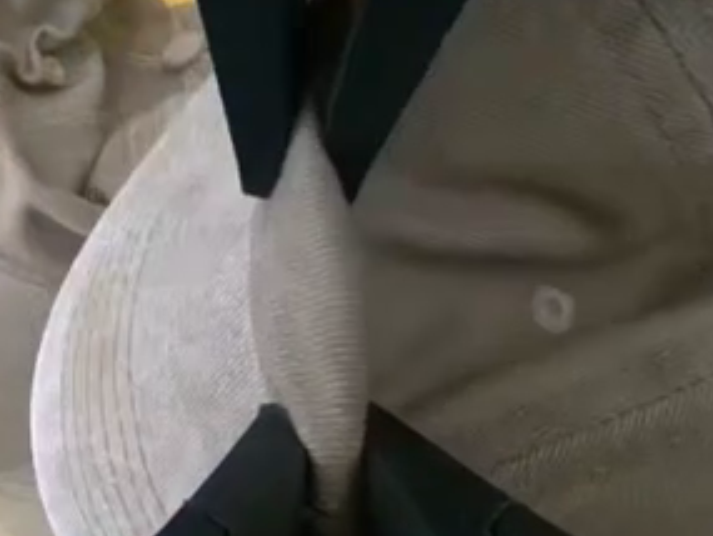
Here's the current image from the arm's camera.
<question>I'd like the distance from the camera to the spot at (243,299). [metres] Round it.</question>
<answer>0.10 metres</answer>
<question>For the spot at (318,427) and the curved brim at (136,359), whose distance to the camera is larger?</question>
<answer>the curved brim at (136,359)</answer>
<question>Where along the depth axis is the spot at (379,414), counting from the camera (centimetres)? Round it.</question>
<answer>10 centimetres</answer>
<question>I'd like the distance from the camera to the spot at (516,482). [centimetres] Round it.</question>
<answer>12 centimetres</answer>
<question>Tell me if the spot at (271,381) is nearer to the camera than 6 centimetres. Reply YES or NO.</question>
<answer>NO</answer>
